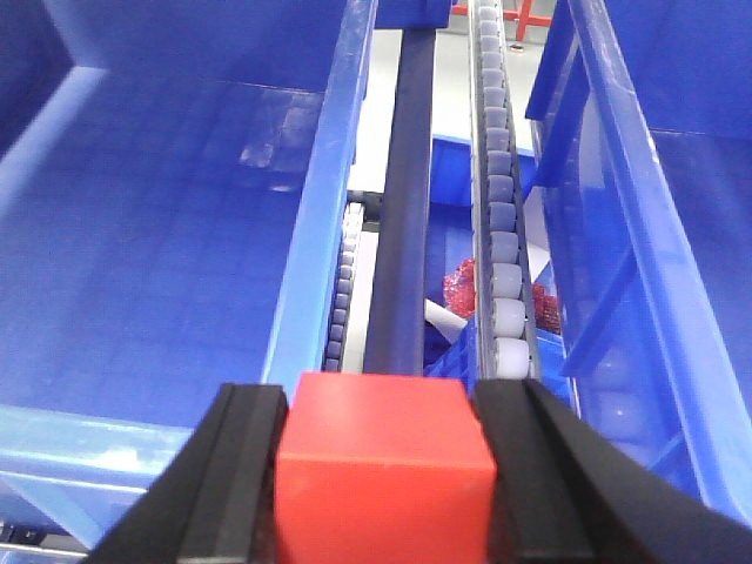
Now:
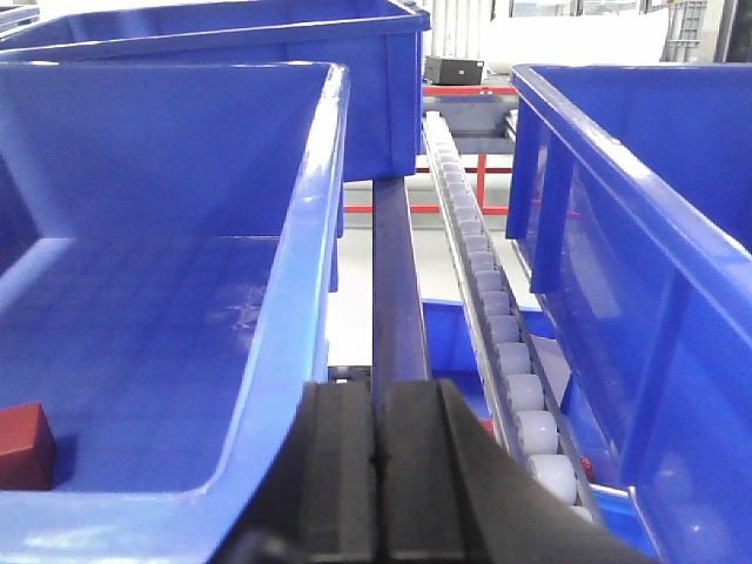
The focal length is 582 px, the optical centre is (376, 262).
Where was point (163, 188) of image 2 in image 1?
[192, 29]
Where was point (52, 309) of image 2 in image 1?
[95, 151]
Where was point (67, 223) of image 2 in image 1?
[99, 53]
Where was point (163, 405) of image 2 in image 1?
[199, 261]
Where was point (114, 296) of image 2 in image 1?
[150, 143]
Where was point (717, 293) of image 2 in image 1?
[655, 286]
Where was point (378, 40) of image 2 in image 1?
out of view
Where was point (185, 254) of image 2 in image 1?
[213, 100]
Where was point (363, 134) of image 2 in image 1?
out of view
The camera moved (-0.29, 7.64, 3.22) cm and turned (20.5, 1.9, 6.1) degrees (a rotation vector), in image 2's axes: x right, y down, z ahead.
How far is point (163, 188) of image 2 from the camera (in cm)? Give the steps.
In image 1: (192, 29)
Lens distortion: small
Corrected for the turn = (192, 29) rotated by (-20.5, -1.9, -6.1) degrees = (172, 267)
Disparity in y = 267 − 188 = 79 px
Pixels from centre = 267 − 262 = 5 px
Depth = (focal length × move down − pixels from centre × move ahead) / disparity = (582 × 7.64 − 5 × 3.22) / 79 = (4446.48 − 16.1) / 79 = 4430.38 / 79 = 56.1 cm
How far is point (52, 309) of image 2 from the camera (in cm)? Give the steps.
In image 1: (95, 151)
Lens distortion: small
Corrected for the turn = (95, 151) rotated by (-20.5, -1.9, -6.1) degrees = (70, 394)
Disparity in y = 394 − 309 = 85 px
Pixels from centre = 394 − 262 = 132 px
Depth = (focal length × move down − pixels from centre × move ahead) / disparity = (582 × 7.64 − 132 × 3.22) / 85 = (4446.48 − 425.04) / 85 = 4021.44 / 85 = 47.3 cm
